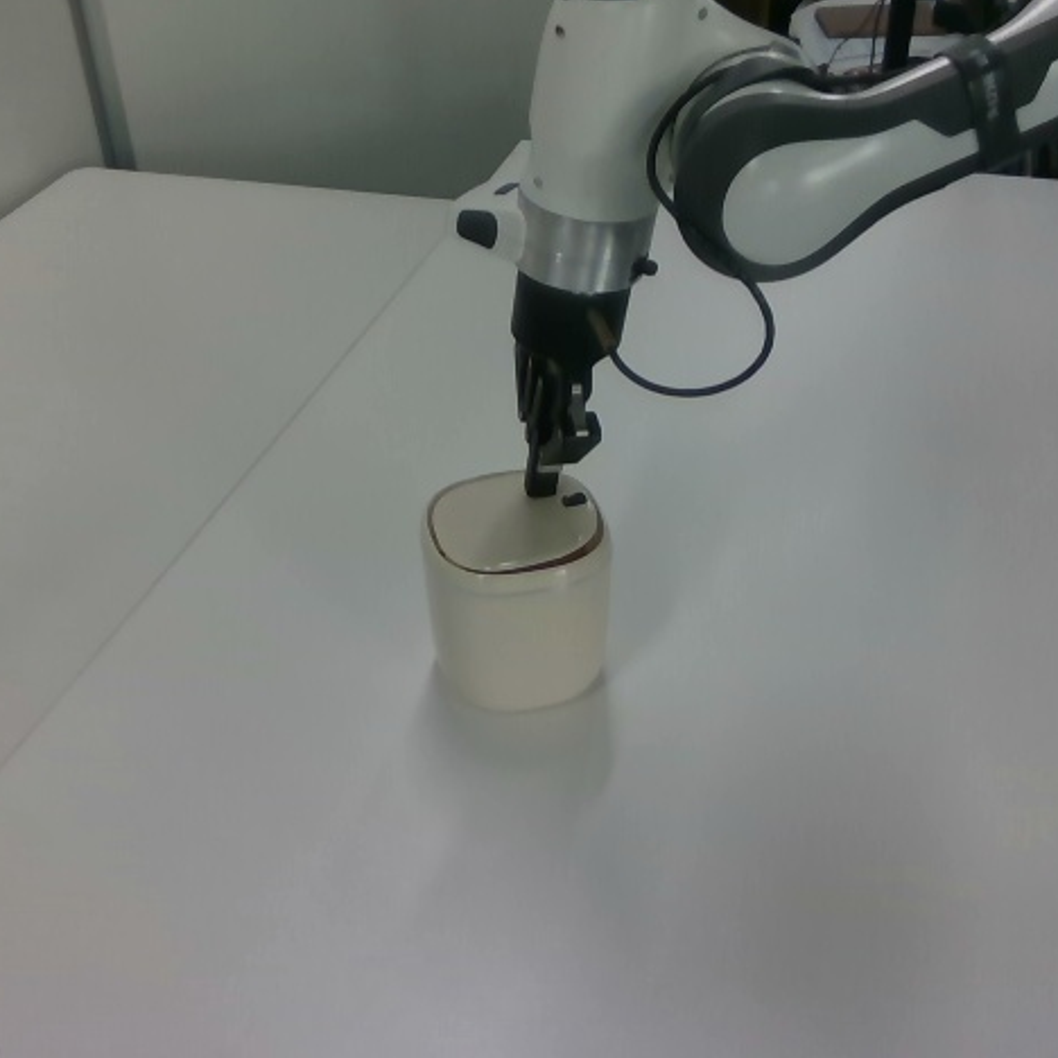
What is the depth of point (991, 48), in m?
0.70
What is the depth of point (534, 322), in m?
0.88
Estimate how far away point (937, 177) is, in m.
0.72
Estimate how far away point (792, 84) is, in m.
0.75
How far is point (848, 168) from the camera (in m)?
0.71
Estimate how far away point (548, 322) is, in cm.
87.4
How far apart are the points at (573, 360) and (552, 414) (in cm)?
5.1
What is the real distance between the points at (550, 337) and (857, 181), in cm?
22.6
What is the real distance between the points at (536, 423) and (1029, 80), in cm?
36.8
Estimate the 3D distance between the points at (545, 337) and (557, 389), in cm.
4.1
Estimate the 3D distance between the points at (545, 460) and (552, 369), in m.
0.06
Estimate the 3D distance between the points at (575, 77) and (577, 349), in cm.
17.6
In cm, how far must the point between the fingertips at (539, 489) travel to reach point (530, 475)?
2.0
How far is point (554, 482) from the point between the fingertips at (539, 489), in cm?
2.2
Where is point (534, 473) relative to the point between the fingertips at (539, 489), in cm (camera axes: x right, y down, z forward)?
-0.5, -1.1, -1.9
